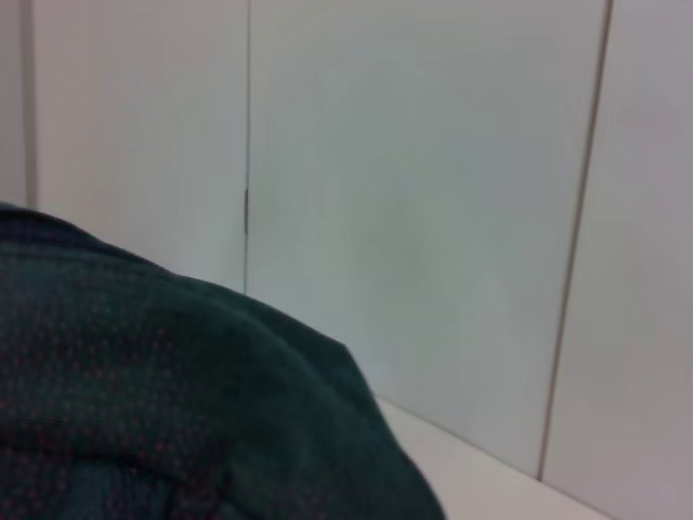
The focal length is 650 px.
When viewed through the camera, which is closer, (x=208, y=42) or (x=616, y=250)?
(x=616, y=250)

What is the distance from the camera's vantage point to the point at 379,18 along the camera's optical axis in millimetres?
474

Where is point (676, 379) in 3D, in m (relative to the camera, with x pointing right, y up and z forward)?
(0.170, -0.062, 0.350)

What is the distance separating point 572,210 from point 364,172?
7.00 inches

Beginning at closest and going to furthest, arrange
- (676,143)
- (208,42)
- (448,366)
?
1. (676,143)
2. (448,366)
3. (208,42)

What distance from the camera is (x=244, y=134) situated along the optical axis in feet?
2.065

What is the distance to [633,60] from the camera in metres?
0.342

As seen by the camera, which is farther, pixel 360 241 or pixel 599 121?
pixel 360 241

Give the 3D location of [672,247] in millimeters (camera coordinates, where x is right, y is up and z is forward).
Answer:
(164, 7, 341)

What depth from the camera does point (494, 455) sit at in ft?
1.473

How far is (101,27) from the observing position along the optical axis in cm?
83.0

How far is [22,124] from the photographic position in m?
1.068

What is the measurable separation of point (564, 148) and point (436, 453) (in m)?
0.224

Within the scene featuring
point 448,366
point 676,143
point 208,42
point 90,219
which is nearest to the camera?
point 676,143

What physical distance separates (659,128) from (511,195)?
0.095 meters

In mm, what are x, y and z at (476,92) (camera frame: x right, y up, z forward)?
(78, 107, 417)

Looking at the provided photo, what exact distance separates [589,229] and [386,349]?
19.9 cm

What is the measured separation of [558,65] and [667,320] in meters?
0.152

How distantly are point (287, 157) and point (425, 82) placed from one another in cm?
17.3

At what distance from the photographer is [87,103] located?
89.2cm

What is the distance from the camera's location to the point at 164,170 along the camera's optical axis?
763 mm

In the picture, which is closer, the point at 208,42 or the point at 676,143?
the point at 676,143

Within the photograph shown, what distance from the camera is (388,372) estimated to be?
1.694 ft
